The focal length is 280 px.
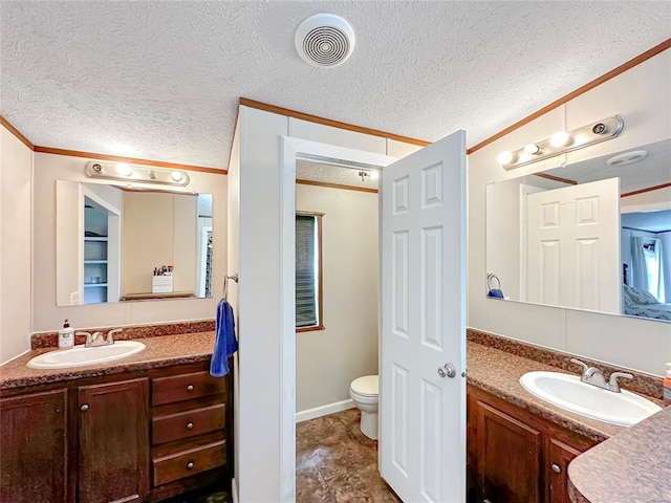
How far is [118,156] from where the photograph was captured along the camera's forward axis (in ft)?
7.08

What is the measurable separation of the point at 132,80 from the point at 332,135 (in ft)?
3.29

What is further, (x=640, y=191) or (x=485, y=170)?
(x=485, y=170)

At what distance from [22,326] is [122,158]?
1.29m

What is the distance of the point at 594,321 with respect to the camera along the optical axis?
1485mm

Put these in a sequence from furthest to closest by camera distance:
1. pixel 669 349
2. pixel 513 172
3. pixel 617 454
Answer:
pixel 513 172, pixel 669 349, pixel 617 454

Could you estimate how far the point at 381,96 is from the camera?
1.49 meters

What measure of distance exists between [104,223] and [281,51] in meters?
1.88

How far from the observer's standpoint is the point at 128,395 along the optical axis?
63.6 inches

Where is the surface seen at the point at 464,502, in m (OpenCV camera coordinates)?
(0.59, 1.15, 1.30)

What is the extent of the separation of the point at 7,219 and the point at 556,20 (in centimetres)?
288

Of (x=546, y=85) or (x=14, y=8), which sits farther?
(x=546, y=85)

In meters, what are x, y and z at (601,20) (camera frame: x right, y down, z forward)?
(1.02, -0.89, 1.10)

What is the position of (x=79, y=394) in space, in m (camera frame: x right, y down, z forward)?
(-1.38, 0.77, 1.53)

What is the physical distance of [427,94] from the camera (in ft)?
4.91

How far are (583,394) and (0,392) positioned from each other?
286 centimetres

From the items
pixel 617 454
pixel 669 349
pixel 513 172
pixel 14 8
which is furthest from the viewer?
pixel 513 172

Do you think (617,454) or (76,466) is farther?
(76,466)

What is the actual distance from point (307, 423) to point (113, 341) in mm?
1739

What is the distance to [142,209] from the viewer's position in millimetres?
2230

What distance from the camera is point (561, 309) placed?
5.36 feet

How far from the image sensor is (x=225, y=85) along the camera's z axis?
1.36 meters

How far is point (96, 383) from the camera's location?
61.5 inches
